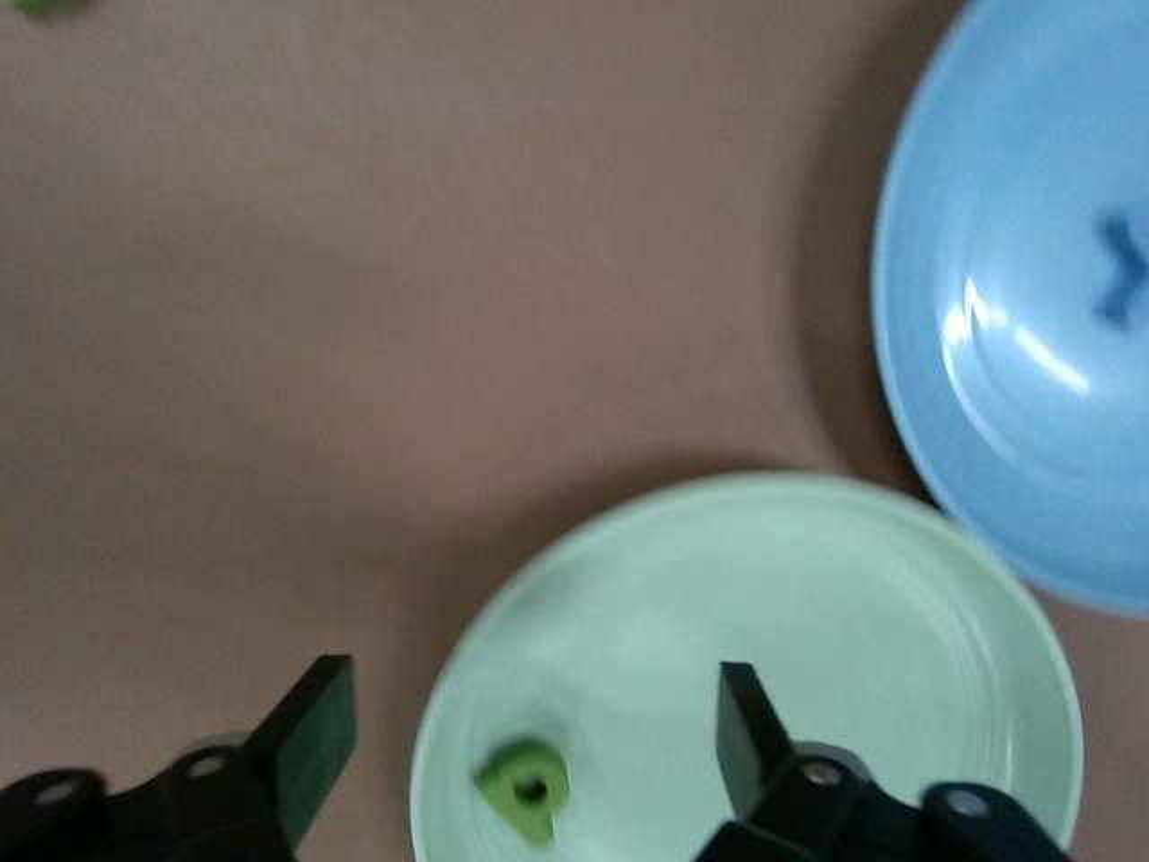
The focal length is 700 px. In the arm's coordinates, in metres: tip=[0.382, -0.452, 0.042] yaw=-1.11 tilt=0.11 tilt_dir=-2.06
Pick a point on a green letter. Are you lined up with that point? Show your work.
Green letter: at (525, 789)
Where the gripper would land: (536, 627)
Gap right in the image ≈ -0.006 m
Gap up in the image ≈ -0.052 m
Image right, in the arm's axes = (cos(yaw), sin(yaw)) = (cos(-1.11), sin(-1.11)) = (0.445, -0.896)
Image up, in the arm's axes = (-sin(yaw), cos(yaw)) = (0.896, 0.445)
Move = gap right * image right + gap up * image up = -0.006 * (0.445, -0.896) + (-0.052) * (0.896, 0.445) = (-0.049, -0.018) m
Goal = tip + move = (0.382, -0.452) + (-0.049, -0.018) = (0.333, -0.470) m
Distance to move = sqrt((-0.049)^2 + (-0.018)^2) = 0.052 m
Lined up (within 0.02 m)? 0.052 >= 0.02, so no
